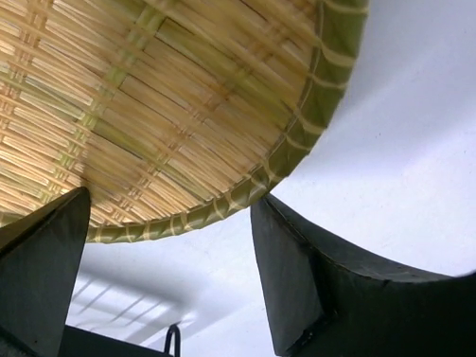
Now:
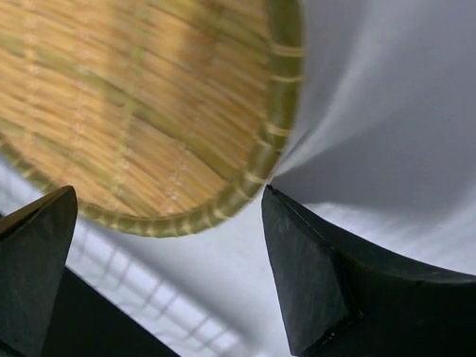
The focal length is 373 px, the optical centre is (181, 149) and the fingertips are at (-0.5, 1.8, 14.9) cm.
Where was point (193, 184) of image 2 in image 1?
[157, 200]
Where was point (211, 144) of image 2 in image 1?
[191, 170]
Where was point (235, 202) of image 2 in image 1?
[210, 219]
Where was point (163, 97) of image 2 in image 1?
[140, 122]
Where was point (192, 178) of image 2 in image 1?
[158, 195]
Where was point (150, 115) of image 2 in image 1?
[117, 135]
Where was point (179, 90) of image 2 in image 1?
[165, 121]
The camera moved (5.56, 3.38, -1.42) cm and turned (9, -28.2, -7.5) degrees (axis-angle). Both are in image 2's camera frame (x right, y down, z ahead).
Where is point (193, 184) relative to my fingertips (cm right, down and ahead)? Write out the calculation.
In image 1: (157, 200)
Lens distortion: small
Without the rotation = (157, 200) rotated by (-9, 28.2, 7.5) degrees = (342, 280)
Parallax in x = 342 − 193 = 149 px
Pixels from centre = 342 − 181 = 161 px
Depth = (focal length × move right − pixels from centre × move ahead) ÷ parallax = (373 × 5.56 − 161 × (-1.42)) ÷ 149 = (2073.88 − (-228.62)) ÷ 149 = 2302.5 ÷ 149 = 15.5 cm
Right of the camera = (x − centre x) × depth ÷ focal length = (193 − 181) × 15.5 ÷ 373 = 0.5 cm
Down from the camera = (y − centre y) × depth ÷ focal length = (184 − 149) × 15.5 ÷ 373 = 1.5 cm
From the fingertips = (right, down, depth) − fingertips = (0.5, 1.5, 15.5) − (-0.5, 1.8, 14.9) = (1.0, -0.3, 0.6) cm
Would closing now pinch that exact spot? maybe
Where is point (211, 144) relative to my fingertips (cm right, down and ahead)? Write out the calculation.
In image 1: (191, 170)
Lens distortion: small
Without the rotation = (191, 170) rotated by (-9, 28.2, 7.5) degrees = (389, 254)
Parallax in x = 389 − 211 = 178 px
Pixels from centre = 389 − 181 = 208 px
Depth = (focal length × move right − pixels from centre × move ahead) ÷ parallax = (373 × 5.56 − 208 × (-1.42)) ÷ 178 = (2073.88 − (-295.36)) ÷ 178 = 2369.24 ÷ 178 = 13.3 cm
Right of the camera = (x − centre x) × depth ÷ focal length = (211 − 181) × 13.3 ÷ 373 = 1.1 cm
Down from the camera = (y − centre y) × depth ÷ focal length = (144 − 149) × 13.3 ÷ 373 = -0.2 cm
From the fingertips = (right, down, depth) − fingertips = (1.1, -0.2, 13.3) − (-0.5, 1.8, 14.9) = (1.6, -2.0, -1.6) cm
Would closing now pinch that exact spot? no
